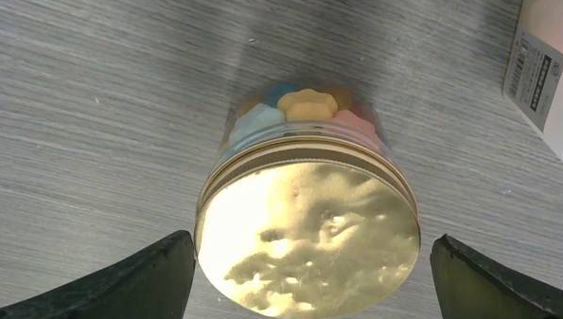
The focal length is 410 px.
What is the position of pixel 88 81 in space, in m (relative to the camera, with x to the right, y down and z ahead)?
(-0.085, -0.034, 0.193)

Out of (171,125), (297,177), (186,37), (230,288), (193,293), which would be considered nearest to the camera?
(297,177)

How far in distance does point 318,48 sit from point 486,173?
0.113 metres

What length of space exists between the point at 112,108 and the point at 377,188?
5.21 inches

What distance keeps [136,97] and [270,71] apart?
63 mm

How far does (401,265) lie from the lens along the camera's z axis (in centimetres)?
14.8

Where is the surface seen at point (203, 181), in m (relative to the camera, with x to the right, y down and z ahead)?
(-0.040, 0.012, 0.219)

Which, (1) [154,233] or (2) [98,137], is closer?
(2) [98,137]

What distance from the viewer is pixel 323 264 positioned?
148mm

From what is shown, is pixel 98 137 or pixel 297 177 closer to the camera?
pixel 297 177

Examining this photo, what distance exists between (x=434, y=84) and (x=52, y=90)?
6.80 inches

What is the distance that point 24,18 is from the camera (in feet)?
0.589

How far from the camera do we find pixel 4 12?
0.179m

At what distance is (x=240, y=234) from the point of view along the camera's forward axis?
0.471 ft

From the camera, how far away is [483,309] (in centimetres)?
9.4

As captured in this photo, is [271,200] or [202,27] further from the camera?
[202,27]

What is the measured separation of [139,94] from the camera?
19.5 centimetres

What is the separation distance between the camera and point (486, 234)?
233 mm

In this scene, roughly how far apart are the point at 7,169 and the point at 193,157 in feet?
0.313

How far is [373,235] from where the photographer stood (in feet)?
0.461

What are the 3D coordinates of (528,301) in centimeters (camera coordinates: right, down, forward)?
(5.0, 2.9, 7.6)

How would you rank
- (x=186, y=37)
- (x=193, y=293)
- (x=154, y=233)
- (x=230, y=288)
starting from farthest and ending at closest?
1. (x=193, y=293)
2. (x=154, y=233)
3. (x=186, y=37)
4. (x=230, y=288)

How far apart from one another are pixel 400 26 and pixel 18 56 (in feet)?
0.535
